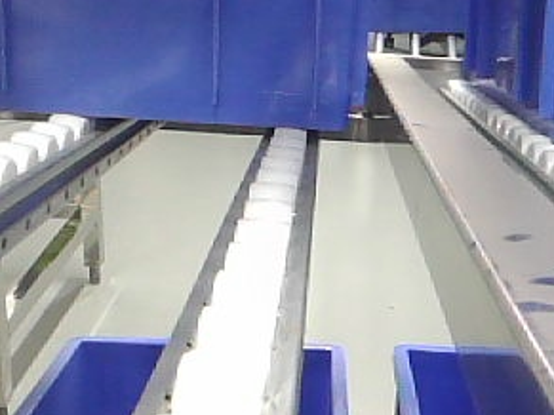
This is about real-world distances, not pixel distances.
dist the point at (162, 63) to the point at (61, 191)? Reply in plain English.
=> It's about 11.8 cm.
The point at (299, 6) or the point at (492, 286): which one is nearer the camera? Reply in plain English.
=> The closer one is the point at (492, 286).
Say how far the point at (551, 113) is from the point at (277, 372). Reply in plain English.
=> Straight line: 42.5 cm.
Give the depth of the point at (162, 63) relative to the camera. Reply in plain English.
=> About 63.8 cm.
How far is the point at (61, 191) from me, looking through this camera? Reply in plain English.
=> Maybe 57.7 cm.
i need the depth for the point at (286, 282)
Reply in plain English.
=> 34.9 cm.
